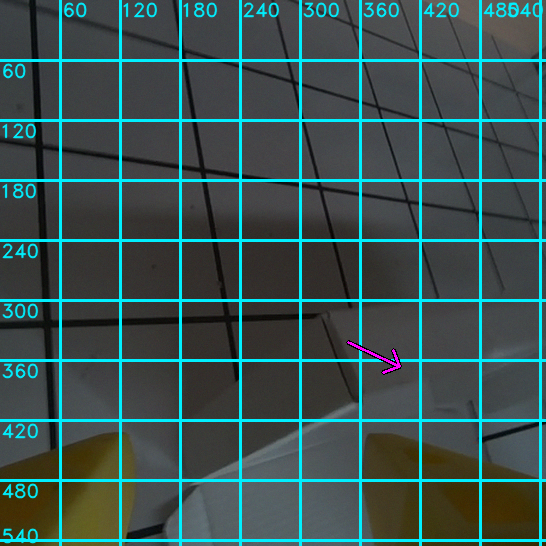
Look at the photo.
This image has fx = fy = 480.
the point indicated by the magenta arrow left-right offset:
0.048 meters to the right
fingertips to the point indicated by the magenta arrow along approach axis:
0.052 meters
